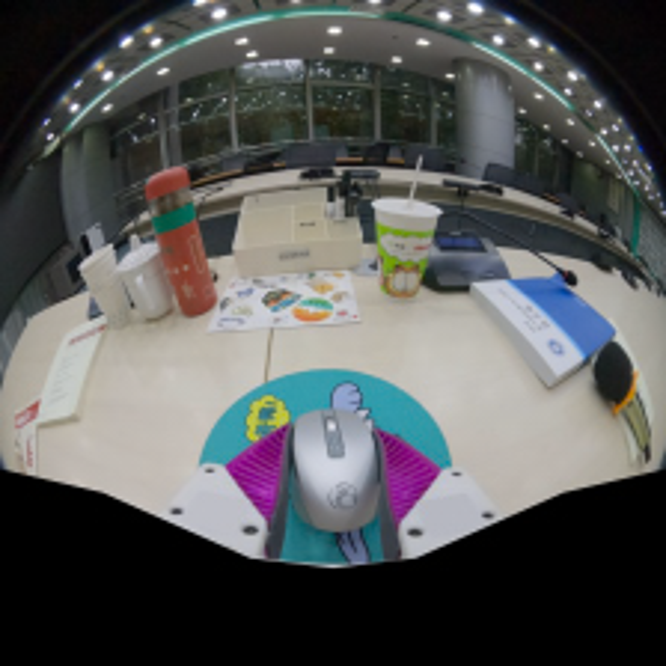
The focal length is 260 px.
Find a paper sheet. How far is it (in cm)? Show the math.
Location: (316, 295)
Edge pixels: (219, 304), (353, 296)
Apparent size = √((353 - 219)² + (304 - 296)²) = 134 px
Actual size ≈ 20.6 cm
Distance = focal length × actual size / apparent size = 260 × 20.6 / 134 = 40.0 cm
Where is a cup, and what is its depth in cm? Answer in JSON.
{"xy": [405, 227], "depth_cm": 28.8}
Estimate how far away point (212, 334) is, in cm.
32.7
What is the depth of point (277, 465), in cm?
10.5
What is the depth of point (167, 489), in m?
0.17
